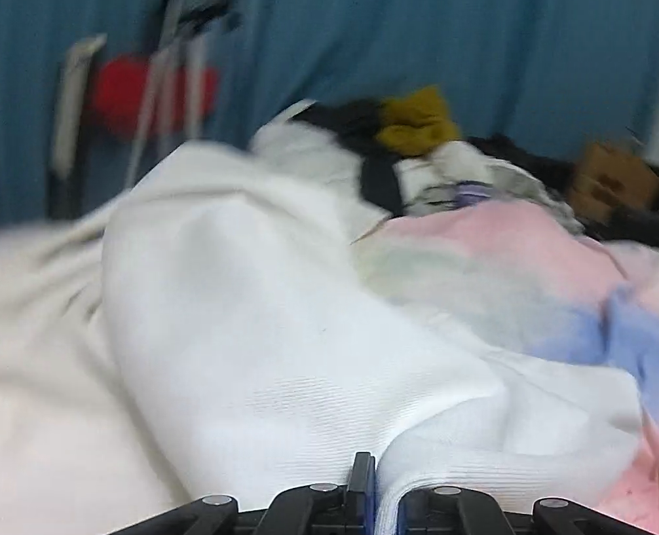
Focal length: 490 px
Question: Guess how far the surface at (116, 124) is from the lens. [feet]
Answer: 5

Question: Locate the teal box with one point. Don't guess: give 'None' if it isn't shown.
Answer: None

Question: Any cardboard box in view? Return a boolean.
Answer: true

